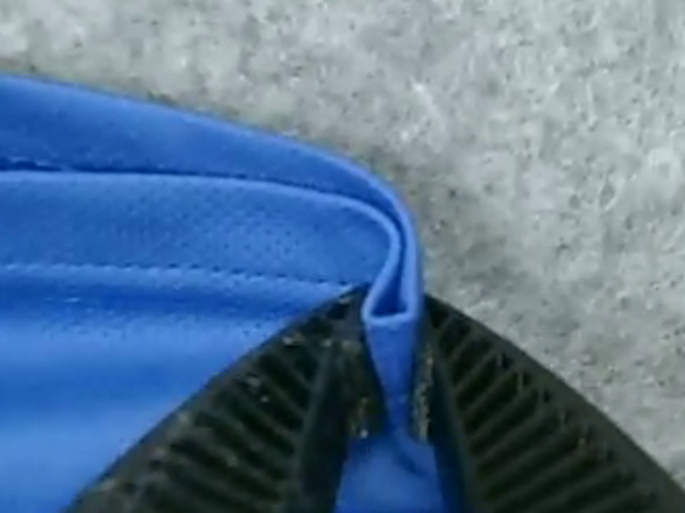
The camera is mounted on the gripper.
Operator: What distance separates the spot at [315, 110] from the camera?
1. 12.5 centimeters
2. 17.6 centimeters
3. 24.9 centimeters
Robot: 1. 12.5 centimeters
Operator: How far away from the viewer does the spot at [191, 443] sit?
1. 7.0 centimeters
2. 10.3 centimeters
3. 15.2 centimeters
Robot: 2. 10.3 centimeters
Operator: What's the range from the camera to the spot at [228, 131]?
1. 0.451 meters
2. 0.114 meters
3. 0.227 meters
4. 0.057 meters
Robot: 2. 0.114 meters
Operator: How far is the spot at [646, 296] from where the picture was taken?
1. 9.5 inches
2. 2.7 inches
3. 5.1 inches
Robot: 3. 5.1 inches
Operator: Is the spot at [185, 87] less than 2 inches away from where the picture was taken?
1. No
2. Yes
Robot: 1. No
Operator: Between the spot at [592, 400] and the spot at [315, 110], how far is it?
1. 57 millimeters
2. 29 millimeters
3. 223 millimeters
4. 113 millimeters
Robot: 1. 57 millimeters
